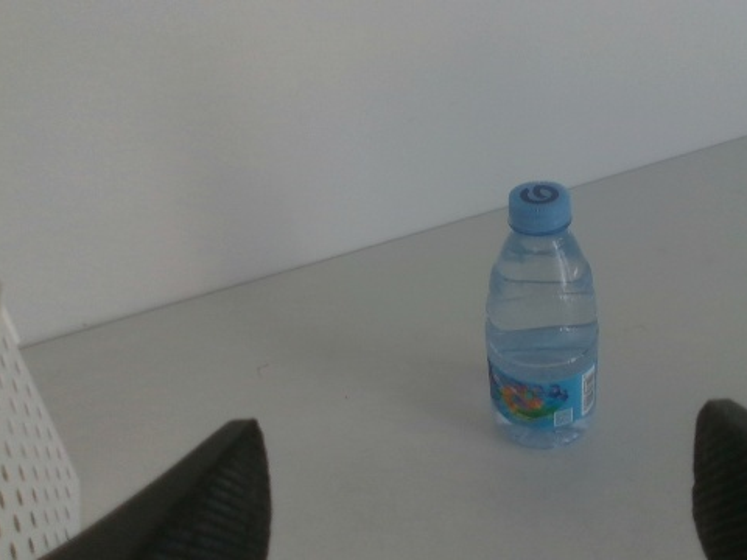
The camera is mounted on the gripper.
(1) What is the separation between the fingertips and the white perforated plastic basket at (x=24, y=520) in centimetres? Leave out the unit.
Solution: 30.2
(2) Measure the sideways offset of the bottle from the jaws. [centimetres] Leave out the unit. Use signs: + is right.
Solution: 3.8
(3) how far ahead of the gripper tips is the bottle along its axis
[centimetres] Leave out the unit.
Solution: 25.0
